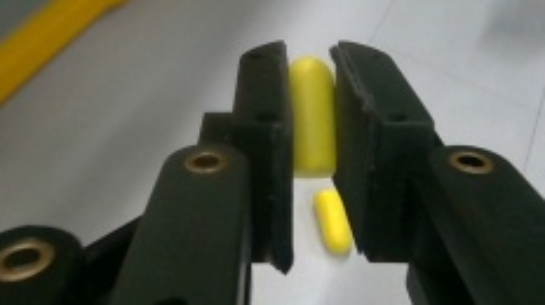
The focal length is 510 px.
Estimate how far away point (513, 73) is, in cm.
27.0
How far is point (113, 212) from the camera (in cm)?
20.6
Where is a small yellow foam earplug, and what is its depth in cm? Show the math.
Pixel: (311, 78)
Edges: (310, 57), (315, 176)
Size in the image = √((315 - 310)² + (176 - 57)²) = 119 px
Actual size ≈ 2.4 cm
Depth = focal length · actual size / size in the image = 510 · 2.4 / 119 = 10.3 cm
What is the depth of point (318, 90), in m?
0.101
